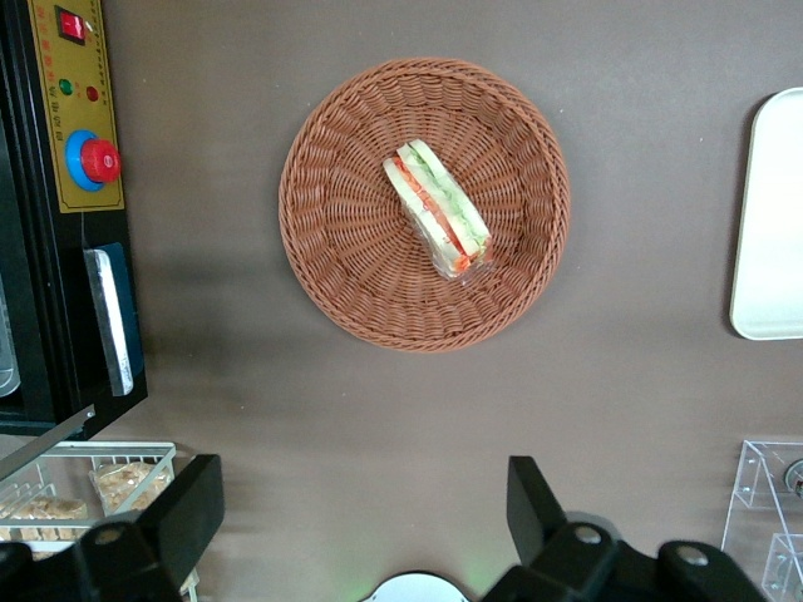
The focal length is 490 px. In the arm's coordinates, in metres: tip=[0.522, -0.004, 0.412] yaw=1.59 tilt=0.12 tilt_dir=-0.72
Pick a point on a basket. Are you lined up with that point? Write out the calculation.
Basket: at (340, 270)
Going straight down, the gripper lands at: (419, 266)
Offset right in the image ≈ -0.089 m
Offset up in the image ≈ -0.004 m
Image right, in the arm's axes = (cos(yaw), sin(yaw)) = (cos(1.59), sin(1.59)) = (-0.019, 1.000)
Image up, in the arm's axes = (-sin(yaw), cos(yaw)) = (-1.000, -0.019)
Move = offset right × image right + offset up × image up = -0.089 × (-0.019, 1.000) + (-0.004) × (-1.000, -0.019) = (0.006, -0.089) m
Goal = tip + move = (0.522, -0.004) + (0.006, -0.089) = (0.528, -0.093) m
Distance to move = √(0.006² + (-0.089)²) = 0.089 m
Lined up (within 0.02 m)? 0.089 ≥ 0.02, so no
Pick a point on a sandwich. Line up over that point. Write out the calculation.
Sandwich: at (438, 210)
Going straight down, the gripper lands at: (419, 266)
Offset right in the image ≈ 0.021 m
Offset up in the image ≈ 0.067 m
Image right, in the arm's axes = (cos(yaw), sin(yaw)) = (cos(1.59), sin(1.59)) = (-0.019, 1.000)
Image up, in the arm's axes = (-sin(yaw), cos(yaw)) = (-1.000, -0.019)
Move = offset right × image right + offset up × image up = 0.021 × (-0.019, 1.000) + 0.067 × (-1.000, -0.019) = (-0.067, 0.020) m
Goal = tip + move = (0.522, -0.004) + (-0.067, 0.020) = (0.455, 0.016) m
Distance to move = √((-0.067)² + 0.020²) = 0.070 m
Already lined up (within 0.02 m)? 0.070 ≥ 0.02, so no
